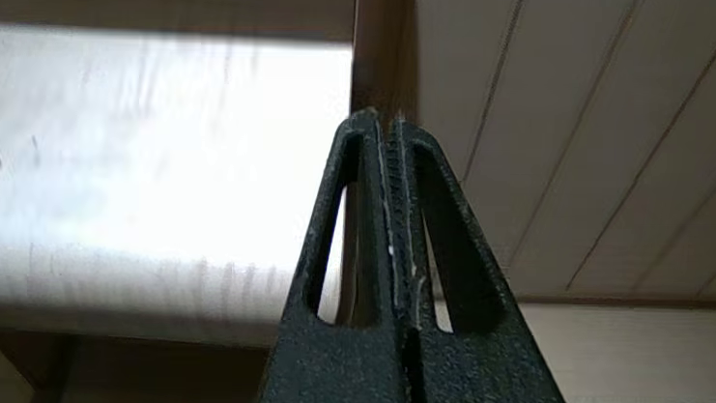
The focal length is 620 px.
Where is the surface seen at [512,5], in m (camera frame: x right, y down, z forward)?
(0.172, -0.219, 0.687)

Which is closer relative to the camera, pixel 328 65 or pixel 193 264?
pixel 193 264

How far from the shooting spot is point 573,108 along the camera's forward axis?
32.51 inches

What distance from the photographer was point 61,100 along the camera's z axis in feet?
1.379

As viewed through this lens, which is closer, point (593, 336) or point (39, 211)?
point (39, 211)

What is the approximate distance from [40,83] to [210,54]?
123 mm

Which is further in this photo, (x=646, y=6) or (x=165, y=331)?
(x=646, y=6)

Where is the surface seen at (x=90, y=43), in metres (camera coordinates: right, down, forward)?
(-0.204, -0.121, 0.457)

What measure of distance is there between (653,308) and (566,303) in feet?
0.561

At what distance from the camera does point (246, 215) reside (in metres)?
0.375

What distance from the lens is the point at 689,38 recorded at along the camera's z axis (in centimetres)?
72.3

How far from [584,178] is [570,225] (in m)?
0.133

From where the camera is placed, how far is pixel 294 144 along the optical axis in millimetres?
406

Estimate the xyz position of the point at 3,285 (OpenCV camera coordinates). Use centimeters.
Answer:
(-21.1, 5.0, 36.1)

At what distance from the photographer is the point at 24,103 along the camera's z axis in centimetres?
41.7

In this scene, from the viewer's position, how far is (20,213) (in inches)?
14.62

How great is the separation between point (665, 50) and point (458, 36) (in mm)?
247

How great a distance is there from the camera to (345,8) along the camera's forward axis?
496 millimetres

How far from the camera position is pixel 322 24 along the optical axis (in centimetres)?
48.3

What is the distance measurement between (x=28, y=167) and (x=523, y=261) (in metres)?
0.940

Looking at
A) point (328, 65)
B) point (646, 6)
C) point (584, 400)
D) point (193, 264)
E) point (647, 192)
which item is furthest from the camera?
point (584, 400)

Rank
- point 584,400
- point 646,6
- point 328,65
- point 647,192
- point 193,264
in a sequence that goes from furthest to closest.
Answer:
point 584,400 → point 647,192 → point 646,6 → point 328,65 → point 193,264

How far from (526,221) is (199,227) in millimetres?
777
